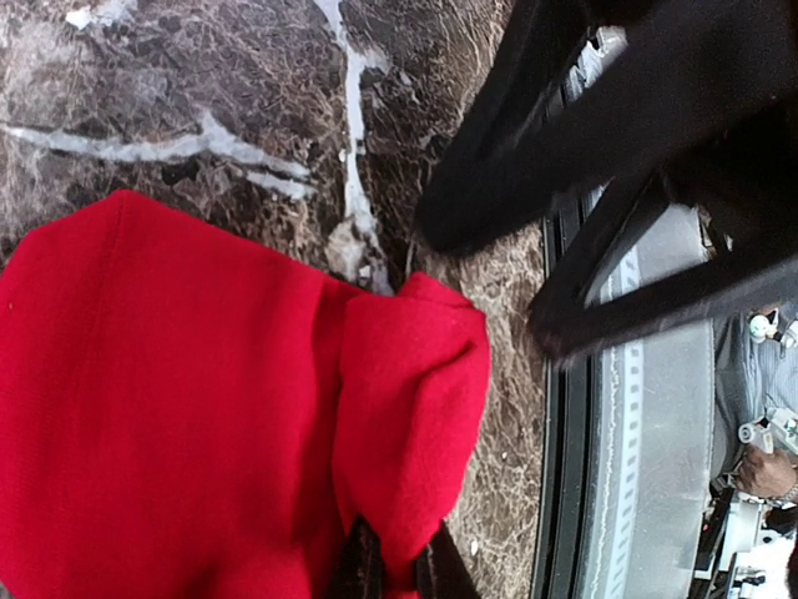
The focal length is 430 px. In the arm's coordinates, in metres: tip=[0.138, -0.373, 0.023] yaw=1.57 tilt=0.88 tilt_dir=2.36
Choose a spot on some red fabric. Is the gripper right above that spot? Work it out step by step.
Red fabric: pixel (212, 402)
Spot straight below the gripper: (374, 516)
Offset right in the picture ≈ -0.039 m
Offset up in the picture ≈ 0.030 m
Picture right, in the arm's axes = (cos(yaw), sin(yaw)) = (cos(1.57), sin(1.57)) = (0.001, 1.000)
Picture up, in the arm's axes = (-sin(yaw), cos(yaw)) = (-1.000, 0.001)
Move = offset right × picture right + offset up × picture up = -0.039 × (0.001, 1.000) + 0.030 × (-1.000, 0.001) = (-0.030, -0.039) m
New position = tip + move = (0.138, -0.373) + (-0.030, -0.039) = (0.108, -0.412) m
Length of the move = √((-0.030)² + (-0.039)²) = 0.049 m
Lined up (within 0.02 m)? 0.049 ≥ 0.02, so no
